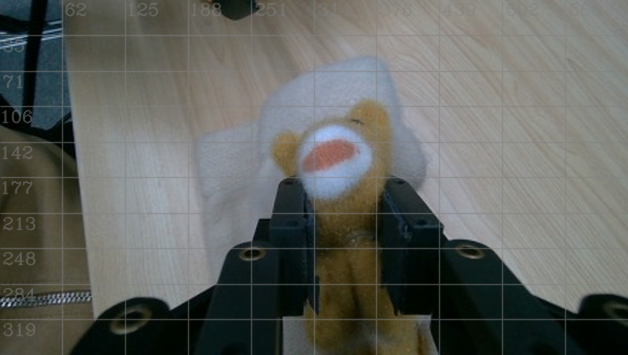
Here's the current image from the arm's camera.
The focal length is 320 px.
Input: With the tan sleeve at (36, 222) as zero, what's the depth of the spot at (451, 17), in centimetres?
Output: Approx. 8.4 cm
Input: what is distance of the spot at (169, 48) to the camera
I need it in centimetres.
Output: Approx. 28.5 cm
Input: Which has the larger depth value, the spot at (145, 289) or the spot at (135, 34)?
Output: The spot at (135, 34)
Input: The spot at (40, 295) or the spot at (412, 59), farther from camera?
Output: The spot at (412, 59)
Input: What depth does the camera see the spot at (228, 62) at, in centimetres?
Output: Approx. 27.8 cm
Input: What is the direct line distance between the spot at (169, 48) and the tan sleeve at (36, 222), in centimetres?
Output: Approx. 17.2 cm
